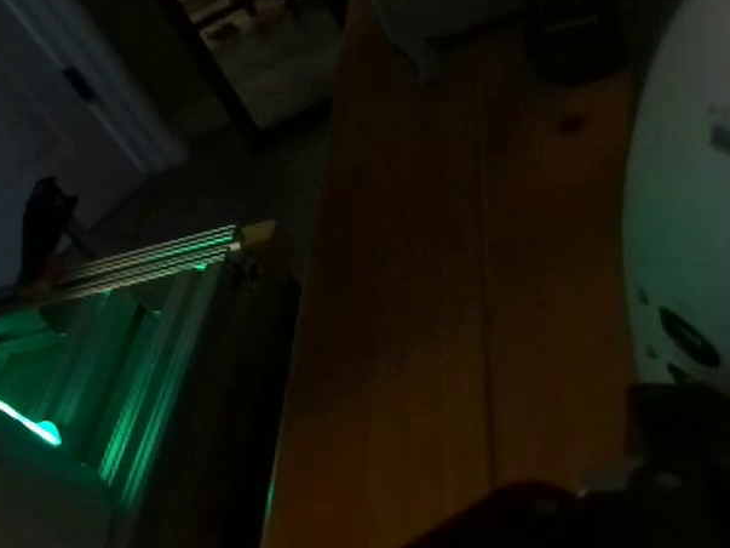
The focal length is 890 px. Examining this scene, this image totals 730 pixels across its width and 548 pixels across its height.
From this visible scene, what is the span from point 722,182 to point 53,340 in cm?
57.4

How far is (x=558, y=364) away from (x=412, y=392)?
0.054m

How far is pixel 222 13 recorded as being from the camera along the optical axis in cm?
286.1

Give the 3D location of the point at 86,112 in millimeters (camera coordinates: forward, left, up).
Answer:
(2283, 646, 379)

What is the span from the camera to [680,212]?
13.7 centimetres

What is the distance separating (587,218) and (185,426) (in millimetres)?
278

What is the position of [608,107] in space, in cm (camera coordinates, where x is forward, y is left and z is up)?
(38.0, -10.6, 7.3)

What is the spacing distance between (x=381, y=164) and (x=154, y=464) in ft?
0.668

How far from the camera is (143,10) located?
222.9 cm

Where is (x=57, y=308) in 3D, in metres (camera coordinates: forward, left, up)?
(0.653, 0.207, -0.025)

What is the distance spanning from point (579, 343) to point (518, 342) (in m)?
0.022

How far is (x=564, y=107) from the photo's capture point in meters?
0.392

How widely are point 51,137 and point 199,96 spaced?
1.215ft

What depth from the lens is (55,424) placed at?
554 millimetres

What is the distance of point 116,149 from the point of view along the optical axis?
234.4 cm

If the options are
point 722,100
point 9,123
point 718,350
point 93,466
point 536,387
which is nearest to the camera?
point 722,100

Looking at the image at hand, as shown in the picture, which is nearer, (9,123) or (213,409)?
(213,409)

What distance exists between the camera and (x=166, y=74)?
2.335 m

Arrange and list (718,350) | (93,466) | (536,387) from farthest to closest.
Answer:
(93,466) → (536,387) → (718,350)

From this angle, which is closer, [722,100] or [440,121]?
[722,100]

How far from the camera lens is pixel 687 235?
0.453 ft

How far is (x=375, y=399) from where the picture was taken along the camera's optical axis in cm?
31.6

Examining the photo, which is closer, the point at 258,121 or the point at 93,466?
the point at 93,466
